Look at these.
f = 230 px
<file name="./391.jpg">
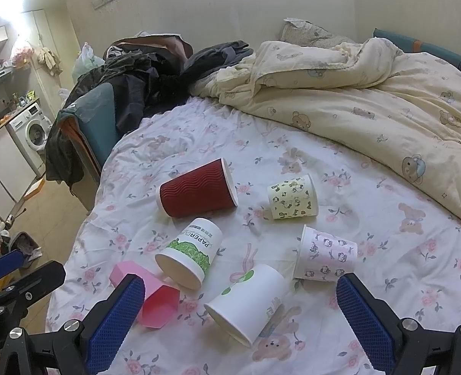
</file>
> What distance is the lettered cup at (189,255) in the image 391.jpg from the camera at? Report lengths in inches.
Roughly 10.6 in
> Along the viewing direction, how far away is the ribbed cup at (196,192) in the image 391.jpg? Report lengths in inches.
Roughly 14.3 in
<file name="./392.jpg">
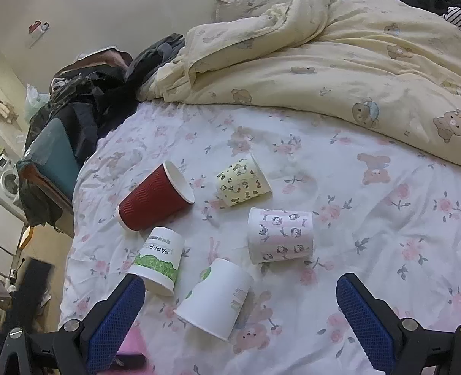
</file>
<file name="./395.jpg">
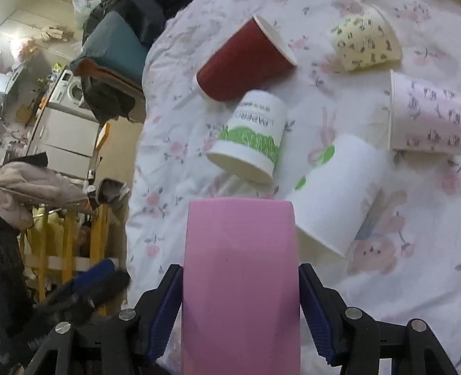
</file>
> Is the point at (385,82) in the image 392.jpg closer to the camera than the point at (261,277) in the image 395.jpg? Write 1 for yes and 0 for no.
0
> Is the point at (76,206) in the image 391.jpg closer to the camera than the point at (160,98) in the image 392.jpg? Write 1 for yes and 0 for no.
0
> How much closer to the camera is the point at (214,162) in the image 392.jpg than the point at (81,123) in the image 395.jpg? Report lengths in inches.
69.5 in
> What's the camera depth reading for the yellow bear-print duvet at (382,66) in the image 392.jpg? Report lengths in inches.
Roughly 14.5 in
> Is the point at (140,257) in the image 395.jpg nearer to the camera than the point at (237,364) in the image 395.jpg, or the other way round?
The point at (237,364) in the image 395.jpg
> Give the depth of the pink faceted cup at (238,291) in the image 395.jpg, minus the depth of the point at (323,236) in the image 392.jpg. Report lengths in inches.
-6.8 in
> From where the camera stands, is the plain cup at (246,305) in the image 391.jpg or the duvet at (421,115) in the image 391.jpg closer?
The plain cup
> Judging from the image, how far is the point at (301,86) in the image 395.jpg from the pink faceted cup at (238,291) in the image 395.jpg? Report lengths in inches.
Roughly 9.6 in
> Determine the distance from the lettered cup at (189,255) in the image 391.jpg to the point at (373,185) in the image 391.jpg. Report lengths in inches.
Roughly 12.8 in
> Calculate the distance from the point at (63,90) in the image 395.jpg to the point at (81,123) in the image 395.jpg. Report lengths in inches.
Roughly 20.2 in
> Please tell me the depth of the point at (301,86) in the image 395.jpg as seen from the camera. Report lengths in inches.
Roughly 10.0 in
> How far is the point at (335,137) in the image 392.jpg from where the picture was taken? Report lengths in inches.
Roughly 14.1 in
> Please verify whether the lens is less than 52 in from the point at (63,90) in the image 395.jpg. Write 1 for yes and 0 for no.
0
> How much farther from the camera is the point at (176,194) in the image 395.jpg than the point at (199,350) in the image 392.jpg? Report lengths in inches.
4.3 in
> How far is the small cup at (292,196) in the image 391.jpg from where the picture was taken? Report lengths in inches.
Roughly 13.0 in
